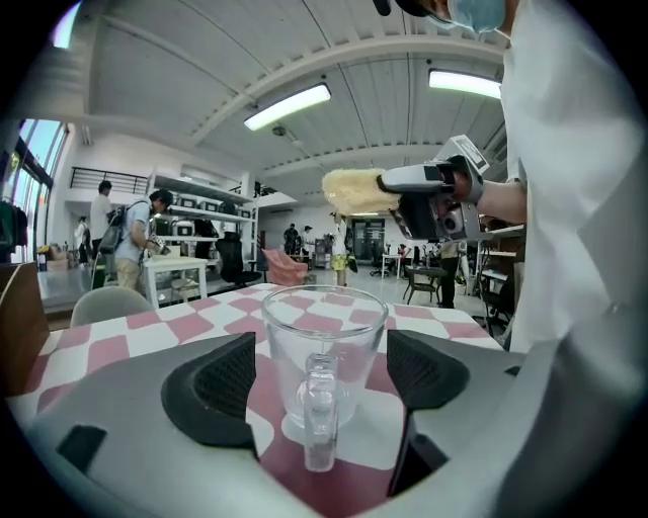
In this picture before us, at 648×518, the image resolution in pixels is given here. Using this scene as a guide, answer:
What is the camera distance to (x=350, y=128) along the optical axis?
6.709ft

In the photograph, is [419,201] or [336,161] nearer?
[419,201]

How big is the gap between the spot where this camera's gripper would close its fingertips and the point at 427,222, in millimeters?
201

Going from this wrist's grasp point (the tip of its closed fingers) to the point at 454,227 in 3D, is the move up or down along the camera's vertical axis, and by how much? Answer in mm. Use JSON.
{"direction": "up", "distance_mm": 97}

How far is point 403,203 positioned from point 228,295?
434 mm

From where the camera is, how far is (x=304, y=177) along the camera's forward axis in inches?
152.80

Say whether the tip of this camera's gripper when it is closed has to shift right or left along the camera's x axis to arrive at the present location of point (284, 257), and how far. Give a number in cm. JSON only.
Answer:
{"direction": "left", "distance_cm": 81.6}

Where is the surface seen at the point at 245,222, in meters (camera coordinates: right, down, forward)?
(-1.651, -0.761, 2.921)

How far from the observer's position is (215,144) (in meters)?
2.152

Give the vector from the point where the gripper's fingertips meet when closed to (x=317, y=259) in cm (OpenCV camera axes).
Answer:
(-28.5, -2.3, 532.1)

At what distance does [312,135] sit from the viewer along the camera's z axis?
2245 millimetres

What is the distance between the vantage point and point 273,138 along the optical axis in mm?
2278

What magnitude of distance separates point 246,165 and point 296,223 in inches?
110.43

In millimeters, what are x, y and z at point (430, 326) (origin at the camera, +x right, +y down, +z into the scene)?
(198, 127, 240)

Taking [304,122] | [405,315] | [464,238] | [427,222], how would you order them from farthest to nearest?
[304,122] > [405,315] > [427,222] > [464,238]

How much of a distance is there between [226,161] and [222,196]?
3.047 feet

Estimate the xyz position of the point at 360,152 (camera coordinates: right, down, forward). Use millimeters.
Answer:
(687, -2051, 2557)

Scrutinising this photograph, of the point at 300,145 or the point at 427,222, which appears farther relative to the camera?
the point at 300,145

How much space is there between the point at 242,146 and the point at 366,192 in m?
3.531

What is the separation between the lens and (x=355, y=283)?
3.948 m

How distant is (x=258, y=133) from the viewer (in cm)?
209.8

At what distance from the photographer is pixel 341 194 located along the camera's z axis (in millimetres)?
152

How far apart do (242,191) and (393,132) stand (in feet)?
10.824

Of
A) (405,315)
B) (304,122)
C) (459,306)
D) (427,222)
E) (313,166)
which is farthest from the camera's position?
(313,166)

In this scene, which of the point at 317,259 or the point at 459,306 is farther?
the point at 317,259

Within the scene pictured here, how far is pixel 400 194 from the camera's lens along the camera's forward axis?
0.572 ft

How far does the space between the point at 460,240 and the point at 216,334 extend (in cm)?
39.0
